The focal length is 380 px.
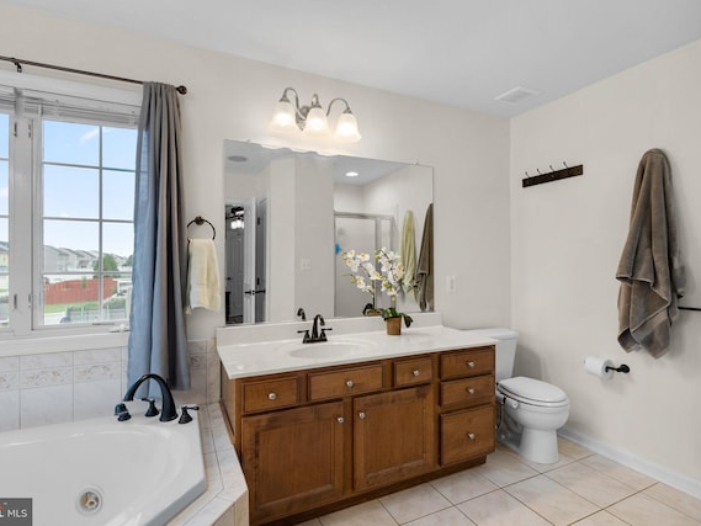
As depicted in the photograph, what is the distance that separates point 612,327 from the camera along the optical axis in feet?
8.15

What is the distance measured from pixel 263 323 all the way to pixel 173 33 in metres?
1.63

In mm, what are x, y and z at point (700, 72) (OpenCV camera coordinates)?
(1854, -1014, 2073)

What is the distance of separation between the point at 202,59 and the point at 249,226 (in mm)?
952

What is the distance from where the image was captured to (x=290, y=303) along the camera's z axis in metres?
2.32

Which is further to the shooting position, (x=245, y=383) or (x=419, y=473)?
(x=419, y=473)

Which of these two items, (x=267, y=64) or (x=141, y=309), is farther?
(x=267, y=64)

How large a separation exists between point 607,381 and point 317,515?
6.57 ft

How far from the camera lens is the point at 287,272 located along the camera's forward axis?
2.31 m

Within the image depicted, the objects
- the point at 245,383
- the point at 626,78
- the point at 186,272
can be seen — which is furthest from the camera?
the point at 626,78

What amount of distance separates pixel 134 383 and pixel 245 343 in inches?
22.9

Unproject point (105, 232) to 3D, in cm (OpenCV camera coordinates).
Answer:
(-129, -16, 197)

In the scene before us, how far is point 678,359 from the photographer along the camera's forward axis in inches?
85.8

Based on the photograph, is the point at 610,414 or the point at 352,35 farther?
the point at 610,414

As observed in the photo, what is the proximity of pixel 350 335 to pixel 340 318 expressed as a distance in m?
0.13

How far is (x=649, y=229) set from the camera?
2196 mm

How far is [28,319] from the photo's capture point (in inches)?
70.4

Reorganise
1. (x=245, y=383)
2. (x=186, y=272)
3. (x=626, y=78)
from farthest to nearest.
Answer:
(x=626, y=78) > (x=186, y=272) > (x=245, y=383)

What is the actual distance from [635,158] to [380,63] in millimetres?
1650

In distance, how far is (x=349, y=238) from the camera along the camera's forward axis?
250cm

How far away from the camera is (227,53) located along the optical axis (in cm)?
216

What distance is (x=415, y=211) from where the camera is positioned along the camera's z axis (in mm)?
2763

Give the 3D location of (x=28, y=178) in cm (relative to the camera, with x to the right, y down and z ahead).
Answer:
(-154, -41, 179)
